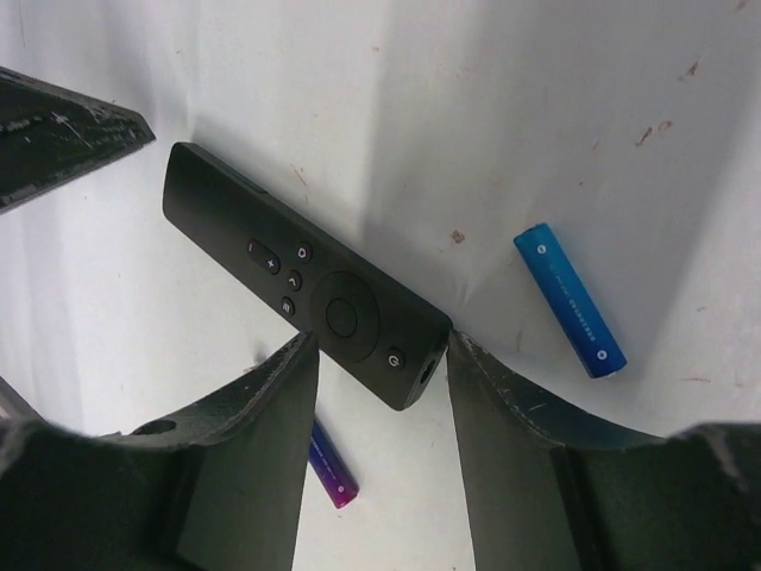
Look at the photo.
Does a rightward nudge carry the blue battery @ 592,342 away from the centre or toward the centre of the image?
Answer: away from the centre
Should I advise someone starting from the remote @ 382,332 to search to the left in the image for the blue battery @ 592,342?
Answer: no
